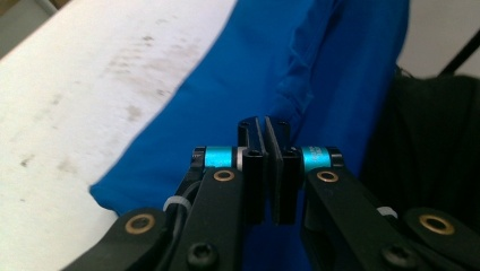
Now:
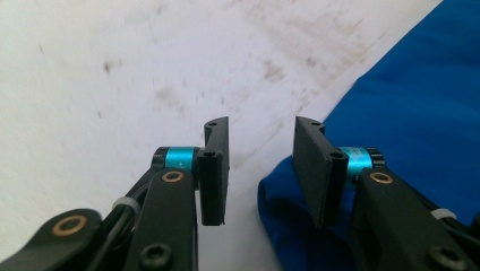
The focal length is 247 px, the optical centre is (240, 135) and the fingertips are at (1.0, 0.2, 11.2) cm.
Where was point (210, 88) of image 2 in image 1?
[92, 146]
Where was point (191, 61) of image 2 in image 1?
[79, 131]
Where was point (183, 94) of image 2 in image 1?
[75, 159]
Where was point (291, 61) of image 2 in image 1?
[147, 98]
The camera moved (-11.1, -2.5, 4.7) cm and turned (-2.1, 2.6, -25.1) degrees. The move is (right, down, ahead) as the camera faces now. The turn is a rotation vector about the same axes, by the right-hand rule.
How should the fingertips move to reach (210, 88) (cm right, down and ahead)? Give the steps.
Same point in image 1: (92, 146)
Lens distortion: small
Corrected for the turn = (92, 146) rotated by (2.1, -2.6, 25.1) degrees = (88, 69)
Disparity in x = 88 − 210 = -122 px
Pixels from centre = 88 − 240 = -152 px
Depth = (focal length × move right − pixels from centre × move ahead) ÷ disparity = (247 × (-11.1) − (-152) × 4.7) ÷ (-122) = (-2741.7 − (-714.4)) ÷ (-122) = -2027.3 ÷ (-122) = 16.6 cm
Right of the camera = (x − centre x) × depth ÷ focal length = (210 − 240) × 16.6 ÷ 247 = -2.0 cm
Down from the camera = (y − centre y) × depth ÷ focal length = (88 − 135) × 16.6 ÷ 247 = -3.2 cm
From the fingertips = (right, down, depth) − fingertips = (-2.0, -3.2, 16.6) − (1.0, 0.2, 11.2) = (-3.0, -3.4, 5.4) cm
Would the fingertips close on that exact spot? no
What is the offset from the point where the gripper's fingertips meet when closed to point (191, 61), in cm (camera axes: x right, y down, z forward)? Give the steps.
Same point in image 1: (79, 131)
Lens distortion: small
Corrected for the turn = (79, 131) rotated by (2.1, -2.6, 25.1) degrees = (81, 49)
Disparity in x = 81 − 191 = -110 px
Pixels from centre = 81 − 240 = -159 px
Depth = (focal length × move right − pixels from centre × move ahead) ÷ disparity = (247 × (-11.1) − (-159) × 4.7) ÷ (-110) = (-2741.7 − (-747.3)) ÷ (-110) = -1994.4 ÷ (-110) = 18.1 cm
Right of the camera = (x − centre x) × depth ÷ focal length = (191 − 240) × 18.1 ÷ 247 = -3.6 cm
Down from the camera = (y − centre y) × depth ÷ focal length = (61 − 135) × 18.1 ÷ 247 = -5.4 cm
From the fingertips = (right, down, depth) − fingertips = (-3.6, -5.4, 18.1) − (1.0, 0.2, 11.2) = (-4.6, -5.6, 6.9) cm
Would the fingertips close on that exact spot? no
